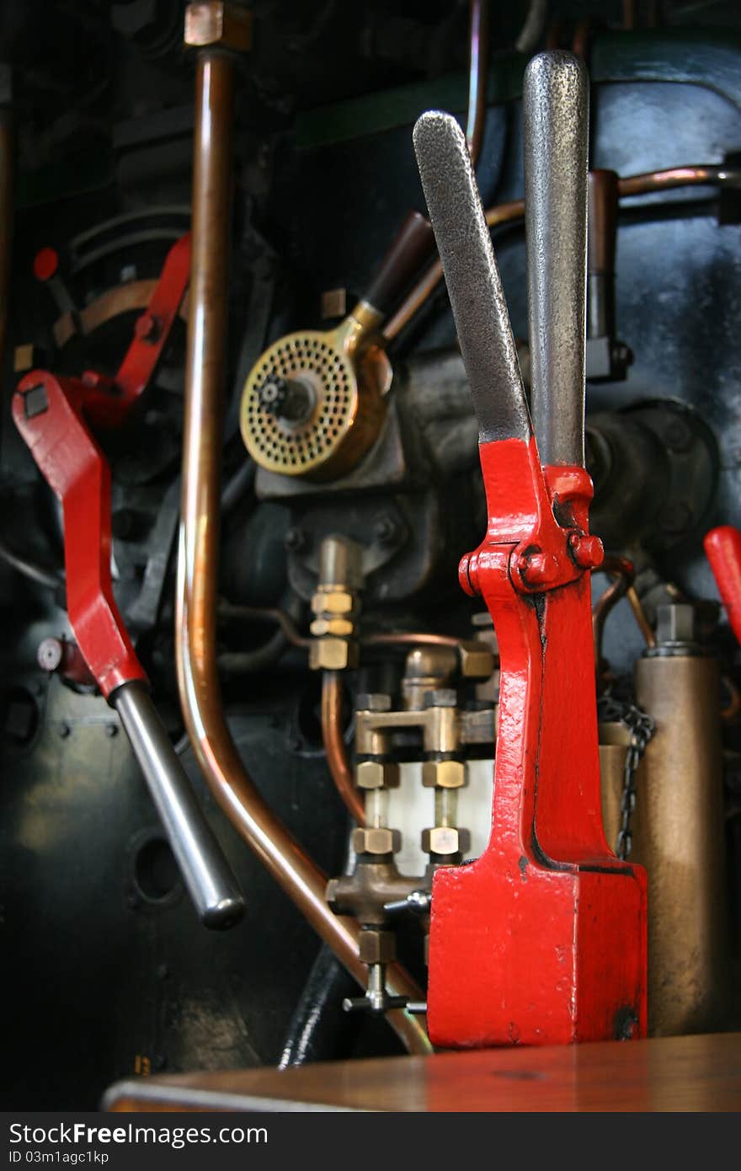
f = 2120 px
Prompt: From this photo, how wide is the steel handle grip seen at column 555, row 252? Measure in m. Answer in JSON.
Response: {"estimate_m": 0.03}

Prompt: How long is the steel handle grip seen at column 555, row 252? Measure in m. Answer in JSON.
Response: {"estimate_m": 0.22}

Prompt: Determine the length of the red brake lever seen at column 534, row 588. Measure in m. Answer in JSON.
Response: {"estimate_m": 0.51}

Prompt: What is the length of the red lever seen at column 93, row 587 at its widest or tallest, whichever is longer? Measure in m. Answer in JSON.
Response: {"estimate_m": 0.54}

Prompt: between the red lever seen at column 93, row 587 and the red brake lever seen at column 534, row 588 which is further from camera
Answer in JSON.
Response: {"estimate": "red lever"}

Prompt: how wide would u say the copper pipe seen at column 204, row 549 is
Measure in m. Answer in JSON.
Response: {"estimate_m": 0.03}

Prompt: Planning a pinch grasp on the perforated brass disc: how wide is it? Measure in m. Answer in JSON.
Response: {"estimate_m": 0.11}

